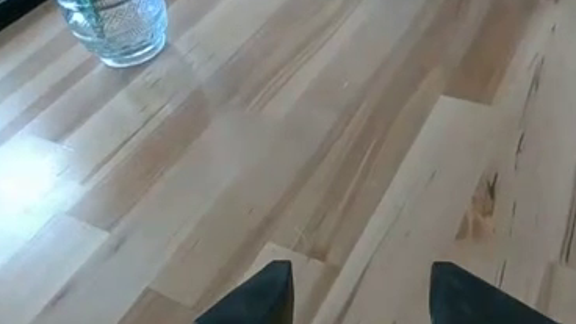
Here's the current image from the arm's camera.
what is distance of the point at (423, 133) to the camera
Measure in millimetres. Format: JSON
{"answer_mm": 303}
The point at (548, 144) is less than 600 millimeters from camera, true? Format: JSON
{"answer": true}
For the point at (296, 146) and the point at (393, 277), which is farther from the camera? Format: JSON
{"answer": "point at (296, 146)"}
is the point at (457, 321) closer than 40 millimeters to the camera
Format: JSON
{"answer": false}
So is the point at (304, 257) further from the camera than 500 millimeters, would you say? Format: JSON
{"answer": false}
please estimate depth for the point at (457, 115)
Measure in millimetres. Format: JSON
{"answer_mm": 309}
